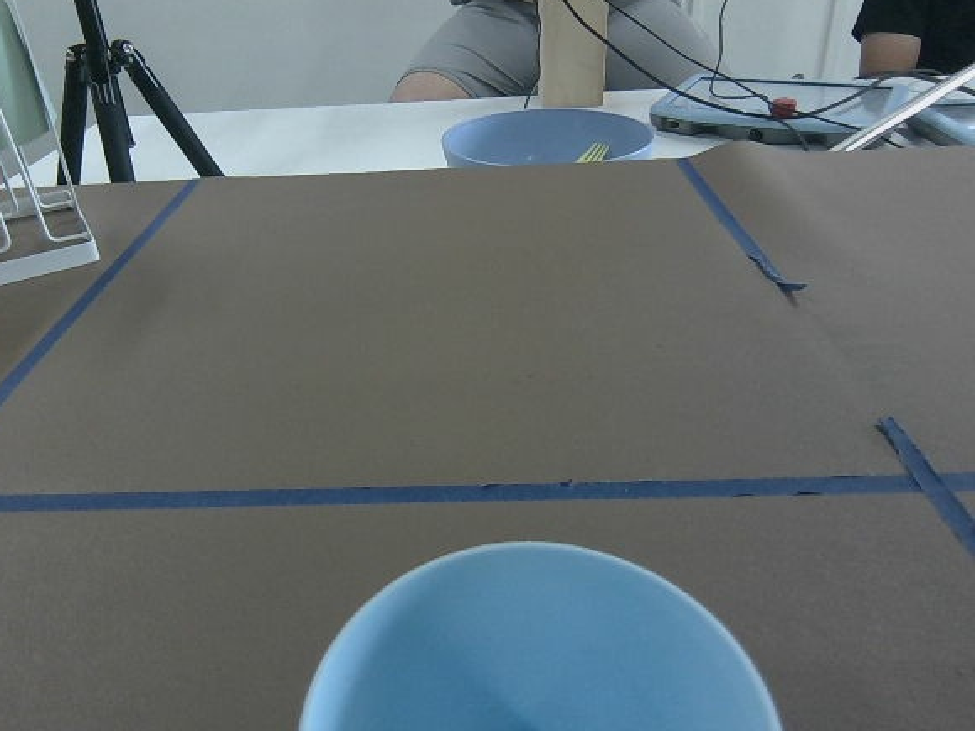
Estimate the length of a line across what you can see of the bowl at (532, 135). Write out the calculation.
Physical span ≈ 19.8 cm
Opposite edges: (442, 140), (652, 131)
Span in pixels = √((652 - 442)² + (140 - 131)²) = 210 px
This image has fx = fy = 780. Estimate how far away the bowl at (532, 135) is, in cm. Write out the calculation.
Distance = focal length × physical span / span in pixels = 780 × 19.8 / 210 = 73.5 cm
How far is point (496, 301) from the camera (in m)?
0.44
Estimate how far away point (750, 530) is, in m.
0.28
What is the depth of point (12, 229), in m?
0.57
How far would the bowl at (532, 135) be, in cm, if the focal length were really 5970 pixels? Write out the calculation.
Distance = focal length × physical span / span in pixels = 5970 × 19.8 / 210 = 562.9 cm
